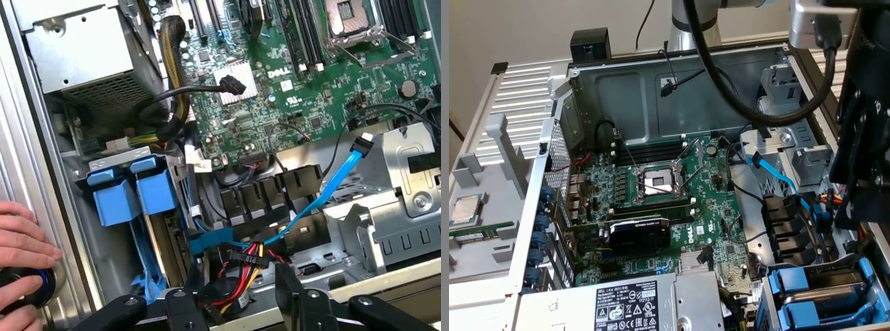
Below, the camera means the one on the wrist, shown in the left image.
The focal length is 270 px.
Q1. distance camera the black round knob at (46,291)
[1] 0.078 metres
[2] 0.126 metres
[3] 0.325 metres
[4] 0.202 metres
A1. 3

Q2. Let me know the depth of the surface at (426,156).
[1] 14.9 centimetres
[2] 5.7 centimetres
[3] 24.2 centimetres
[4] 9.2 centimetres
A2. 3

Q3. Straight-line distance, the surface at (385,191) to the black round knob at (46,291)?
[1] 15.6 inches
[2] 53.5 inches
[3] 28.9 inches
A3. 1

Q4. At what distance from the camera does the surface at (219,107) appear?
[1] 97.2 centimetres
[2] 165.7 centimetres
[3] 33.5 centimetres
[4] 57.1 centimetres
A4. 3

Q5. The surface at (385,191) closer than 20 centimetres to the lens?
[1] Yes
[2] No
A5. 2

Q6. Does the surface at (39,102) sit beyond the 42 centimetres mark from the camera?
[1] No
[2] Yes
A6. 1

